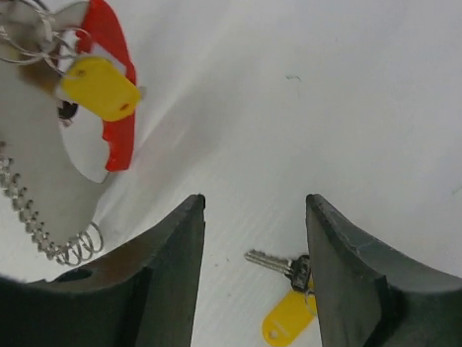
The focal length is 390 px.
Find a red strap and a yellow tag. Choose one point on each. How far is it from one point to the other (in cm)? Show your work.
Red strap: at (111, 30), depth ≈ 18.0 cm
Yellow tag: at (100, 87), depth ≈ 17.9 cm
Gap across the image ≈ 2.7 cm
Depth gap = 18.0 - 17.9 = 0.1 cm
Total distance = √(gap across the image² + depth gap²) = √(2.7² + 0.1²) = 2.7 cm
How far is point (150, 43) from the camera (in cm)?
27.4
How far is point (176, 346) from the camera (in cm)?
9.5
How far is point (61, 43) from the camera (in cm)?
14.9
